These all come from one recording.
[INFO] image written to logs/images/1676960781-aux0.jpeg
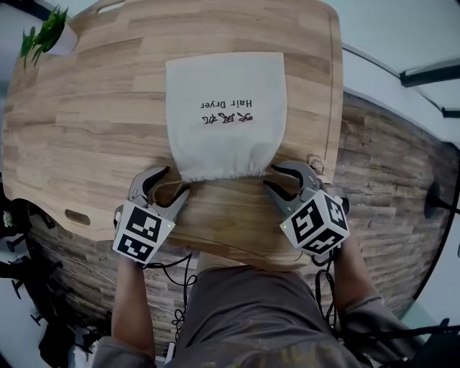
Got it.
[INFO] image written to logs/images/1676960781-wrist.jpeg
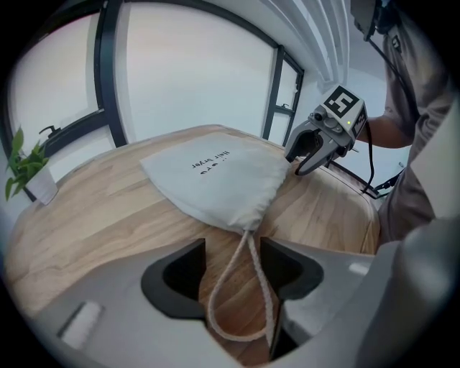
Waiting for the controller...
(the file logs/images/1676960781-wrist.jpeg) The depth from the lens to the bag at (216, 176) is 146 millimeters.
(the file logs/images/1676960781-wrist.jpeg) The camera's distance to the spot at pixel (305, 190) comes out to 185 millimeters.
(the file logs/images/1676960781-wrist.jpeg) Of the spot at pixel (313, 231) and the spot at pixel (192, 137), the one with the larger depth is the spot at pixel (192, 137).
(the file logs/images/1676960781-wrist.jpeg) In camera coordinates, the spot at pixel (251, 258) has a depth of 98 millimeters.
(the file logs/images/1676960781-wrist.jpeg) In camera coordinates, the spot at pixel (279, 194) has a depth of 157 millimeters.
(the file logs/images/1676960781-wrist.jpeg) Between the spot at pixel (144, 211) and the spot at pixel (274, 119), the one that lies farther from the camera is the spot at pixel (274, 119).
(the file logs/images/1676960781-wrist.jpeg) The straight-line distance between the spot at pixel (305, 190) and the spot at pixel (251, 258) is 165 millimeters.
